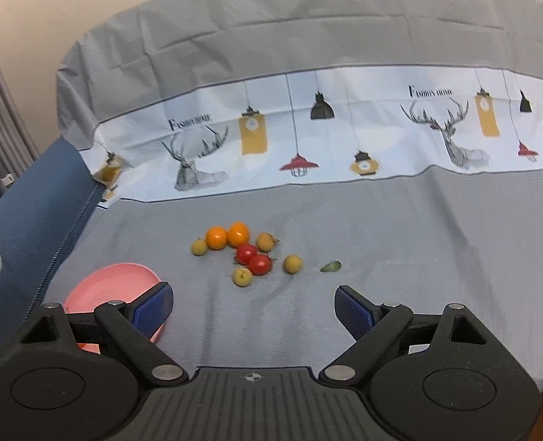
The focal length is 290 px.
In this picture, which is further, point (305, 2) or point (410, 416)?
point (305, 2)

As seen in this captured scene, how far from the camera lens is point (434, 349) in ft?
0.203

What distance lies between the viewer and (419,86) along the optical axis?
60.7cm

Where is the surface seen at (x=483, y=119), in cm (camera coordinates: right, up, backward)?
(53.9, 25.1, -56.6)

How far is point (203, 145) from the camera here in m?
0.671

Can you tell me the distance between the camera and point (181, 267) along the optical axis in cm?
45.8

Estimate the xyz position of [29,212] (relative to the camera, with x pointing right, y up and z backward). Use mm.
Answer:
(-466, 15, -425)

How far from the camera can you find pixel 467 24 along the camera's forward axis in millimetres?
514

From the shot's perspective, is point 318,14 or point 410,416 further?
point 318,14

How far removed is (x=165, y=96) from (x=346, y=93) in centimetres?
43.1

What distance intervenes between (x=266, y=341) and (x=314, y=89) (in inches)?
21.70

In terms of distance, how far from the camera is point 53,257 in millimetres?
456

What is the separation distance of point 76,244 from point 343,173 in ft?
1.899

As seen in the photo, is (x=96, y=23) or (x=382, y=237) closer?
(x=382, y=237)

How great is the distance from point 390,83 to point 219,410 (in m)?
0.739

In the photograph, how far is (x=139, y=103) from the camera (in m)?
0.628

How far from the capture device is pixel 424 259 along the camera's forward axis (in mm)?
385

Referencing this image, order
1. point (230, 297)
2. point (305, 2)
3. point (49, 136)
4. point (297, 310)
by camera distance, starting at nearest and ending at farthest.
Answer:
point (297, 310) < point (230, 297) < point (305, 2) < point (49, 136)

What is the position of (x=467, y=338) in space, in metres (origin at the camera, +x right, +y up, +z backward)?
(0.064, -0.038, -0.074)

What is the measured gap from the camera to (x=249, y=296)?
396mm

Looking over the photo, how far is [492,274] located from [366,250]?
0.204m

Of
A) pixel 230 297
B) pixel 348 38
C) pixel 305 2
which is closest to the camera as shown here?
pixel 230 297

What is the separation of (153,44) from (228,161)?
34.6 centimetres
